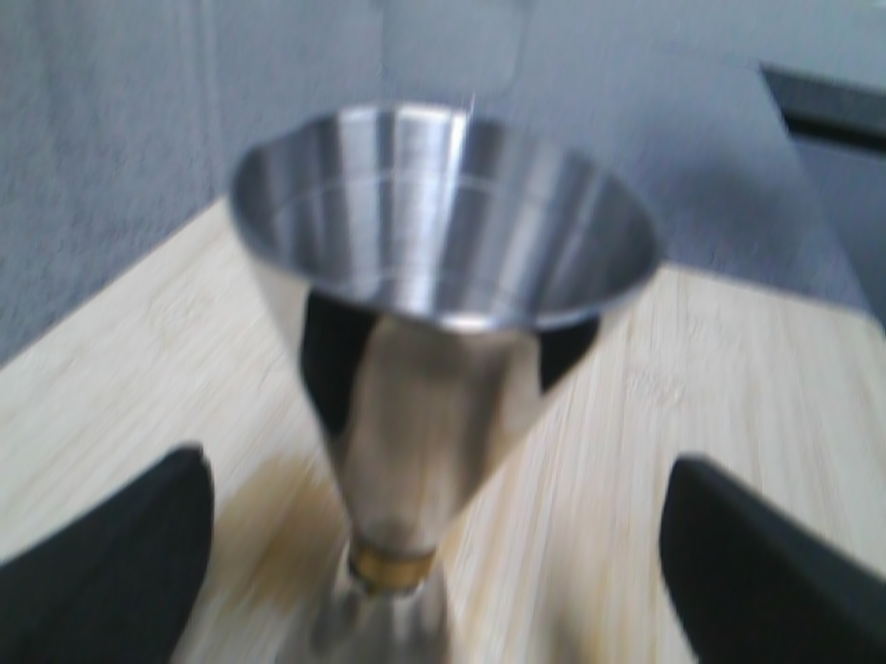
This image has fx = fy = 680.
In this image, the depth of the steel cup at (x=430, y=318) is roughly 6 centimetres.
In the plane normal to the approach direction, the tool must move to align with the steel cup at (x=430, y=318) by 0 centimetres left and 5 centimetres up.
